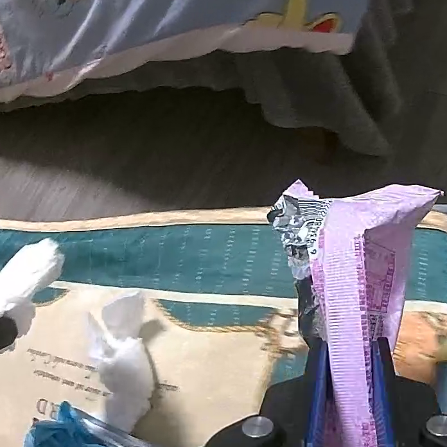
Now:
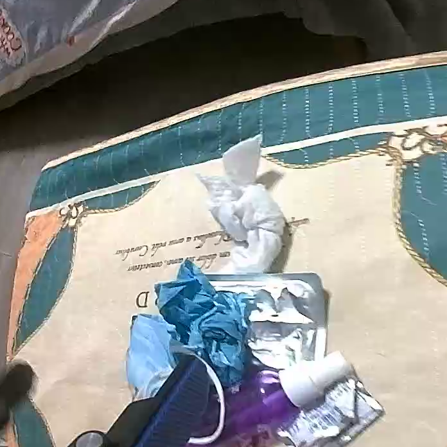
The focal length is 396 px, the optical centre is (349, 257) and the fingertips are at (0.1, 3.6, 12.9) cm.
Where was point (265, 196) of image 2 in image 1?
[139, 356]
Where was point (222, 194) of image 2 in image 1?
[97, 349]
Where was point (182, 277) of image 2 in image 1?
[59, 418]
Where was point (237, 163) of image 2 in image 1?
[120, 314]
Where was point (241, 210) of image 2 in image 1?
[112, 369]
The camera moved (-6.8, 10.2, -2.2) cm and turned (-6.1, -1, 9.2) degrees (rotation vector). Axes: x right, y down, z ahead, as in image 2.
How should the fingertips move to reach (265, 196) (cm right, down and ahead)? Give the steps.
Match in image 1: (139, 356)
Lens distortion: too large to triangulate
Depth: about 25.4 cm
Right of the camera = (x - centre x) * depth / focal length = (265 - 349) * 25.4 / 396 = -5.4 cm
Down from the camera = (y - centre y) * depth / focal length = (196 - 257) * 25.4 / 396 = -3.9 cm
Offset = (right, down, depth) - fingertips = (-5.4, -3.9, 25.4) - (0.1, 3.6, 12.9) = (-5.5, -7.5, 12.5) cm
Is that point where the fingertips would close? no
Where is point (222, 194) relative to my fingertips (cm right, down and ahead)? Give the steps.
Match in image 1: (97, 349)
Lens distortion: too large to triangulate
Depth: about 24.6 cm
Right of the camera: about -8.2 cm
Down from the camera: about -4.1 cm
Offset = (right, down, depth) - fingertips = (-8.2, -4.1, 24.6) - (0.1, 3.6, 12.9) = (-8.3, -7.7, 11.7) cm
Is that point where the fingertips would close? no
